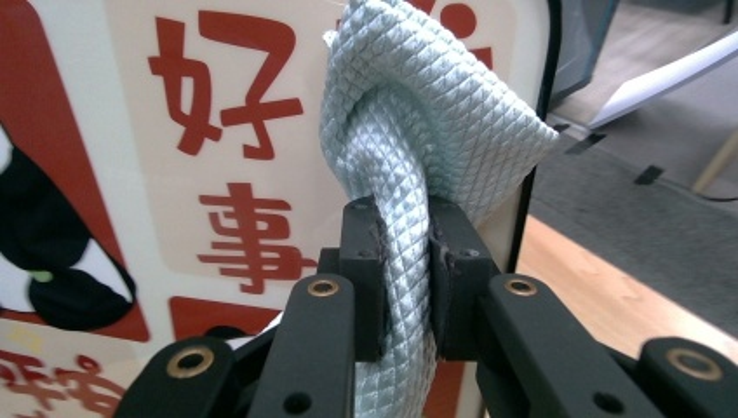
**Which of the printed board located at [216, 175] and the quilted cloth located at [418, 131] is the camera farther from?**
printed board

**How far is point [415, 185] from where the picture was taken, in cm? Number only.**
8.8

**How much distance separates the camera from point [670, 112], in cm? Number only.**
163.0

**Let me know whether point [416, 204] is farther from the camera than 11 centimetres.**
no

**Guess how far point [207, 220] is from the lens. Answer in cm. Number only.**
13.3

